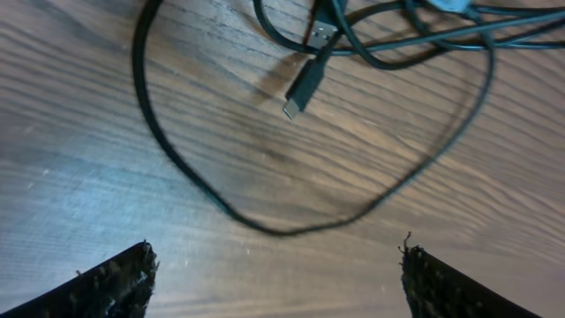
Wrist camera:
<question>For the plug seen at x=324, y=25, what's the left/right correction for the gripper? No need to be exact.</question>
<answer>Probably 2 centimeters right.</answer>
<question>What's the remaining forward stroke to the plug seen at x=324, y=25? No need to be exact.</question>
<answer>Still 10 centimeters.</answer>
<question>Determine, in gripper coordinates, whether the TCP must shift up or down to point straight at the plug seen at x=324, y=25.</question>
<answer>Move up.</answer>
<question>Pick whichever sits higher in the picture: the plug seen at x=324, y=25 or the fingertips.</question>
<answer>The plug seen at x=324, y=25 is higher in the picture.</answer>
